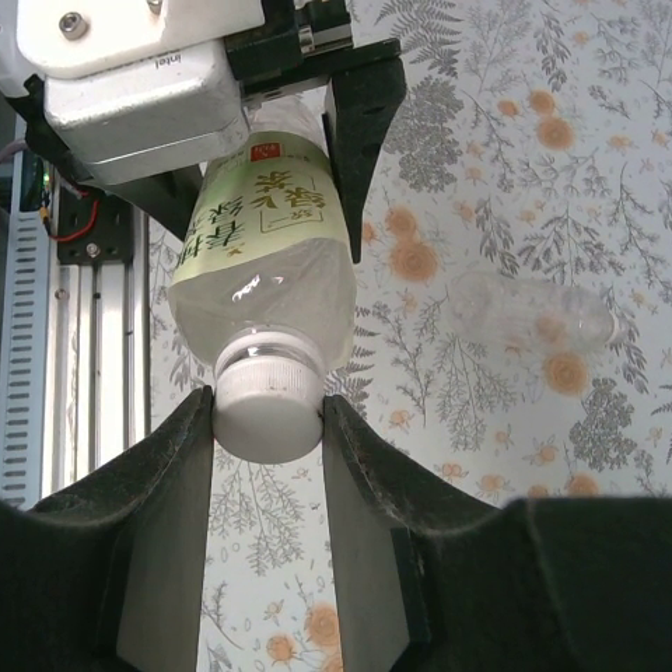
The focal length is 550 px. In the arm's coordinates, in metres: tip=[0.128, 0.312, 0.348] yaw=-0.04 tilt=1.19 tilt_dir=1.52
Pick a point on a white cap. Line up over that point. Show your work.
White cap: pixel (268, 399)
Where the gripper would land: (269, 404)
Offset right in the image ≈ -0.001 m
Offset up in the image ≈ -0.001 m
Image right, in the arm's axes = (cos(yaw), sin(yaw)) = (cos(-0.04), sin(-0.04)) = (0.999, -0.040)
Image up, in the arm's axes = (-sin(yaw), cos(yaw)) = (0.040, 0.999)
Move = offset right × image right + offset up × image up = -0.001 × (0.999, -0.040) + (-0.001) × (0.040, 0.999) = (-0.001, -0.001) m
Goal = tip + move = (0.128, 0.312) + (-0.001, -0.001) = (0.127, 0.311) m
Distance to move = √((-0.001)² + (-0.001)²) = 0.001 m
Lined up to begin with (within 0.02 m)? 0.001 < 0.02, so yes
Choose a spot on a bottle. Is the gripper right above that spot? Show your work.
Bottle: pixel (262, 294)
Where the gripper would land: (269, 404)
Offset right in the image ≈ -0.002 m
Offset up in the image ≈ 0.035 m
Image right, in the arm's axes = (cos(yaw), sin(yaw)) = (cos(-0.04), sin(-0.04)) = (0.999, -0.040)
Image up, in the arm's axes = (-sin(yaw), cos(yaw)) = (0.040, 0.999)
Move = offset right × image right + offset up × image up = -0.002 × (0.999, -0.040) + 0.035 × (0.040, 0.999) = (-0.001, 0.035) m
Goal = tip + move = (0.128, 0.312) + (-0.001, 0.035) = (0.127, 0.347) m
Distance to move = √((-0.001)² + 0.035²) = 0.035 m
Lined up (within 0.02 m)? 0.035 ≥ 0.02, so no
